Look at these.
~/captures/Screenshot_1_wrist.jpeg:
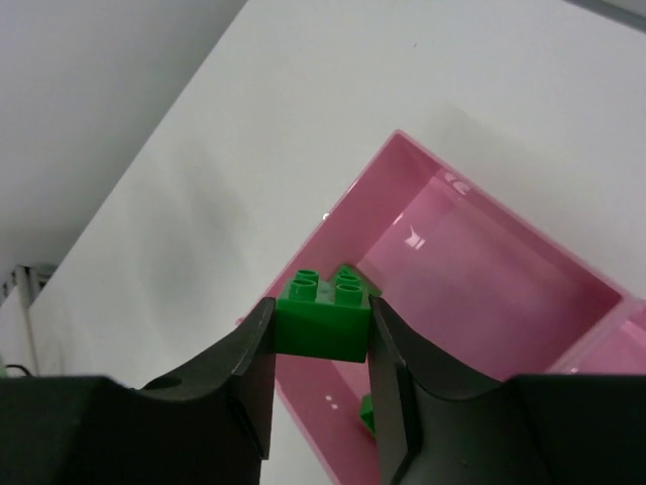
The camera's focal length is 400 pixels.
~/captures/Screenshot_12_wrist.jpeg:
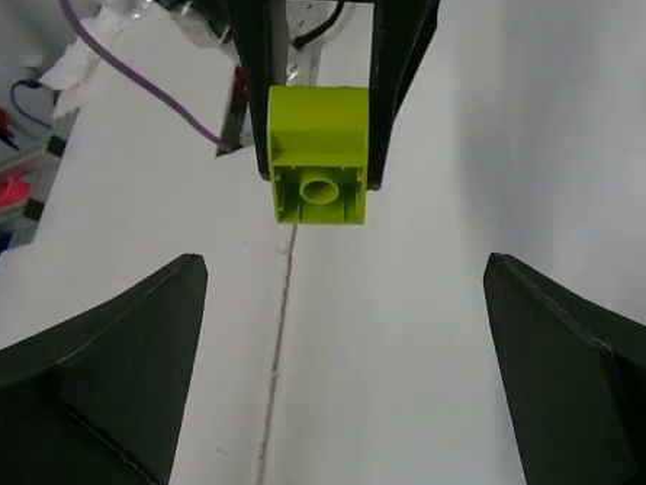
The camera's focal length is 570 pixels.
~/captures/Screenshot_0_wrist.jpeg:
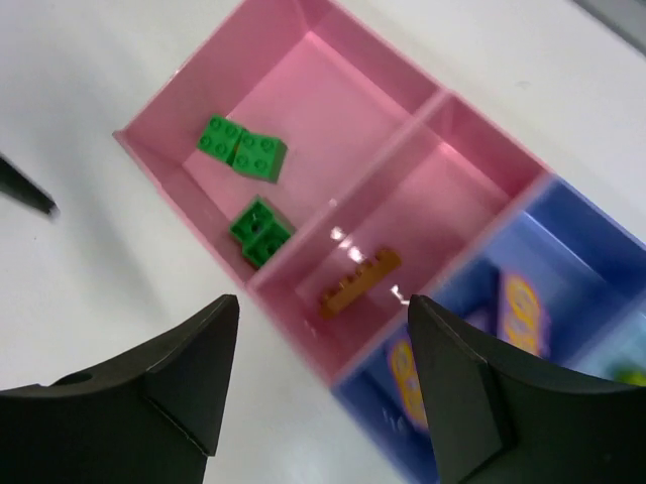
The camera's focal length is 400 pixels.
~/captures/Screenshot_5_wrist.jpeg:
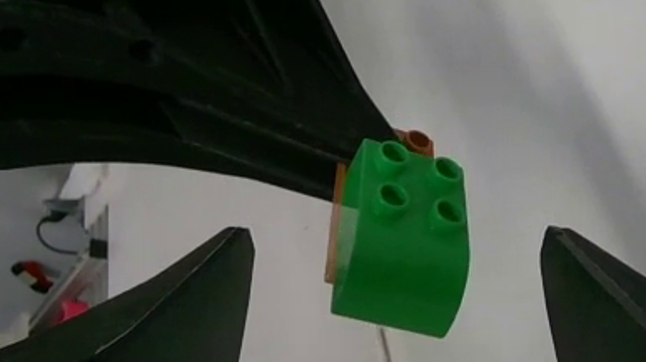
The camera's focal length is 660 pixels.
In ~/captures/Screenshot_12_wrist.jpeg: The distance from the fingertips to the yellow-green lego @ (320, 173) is 0.049 m.
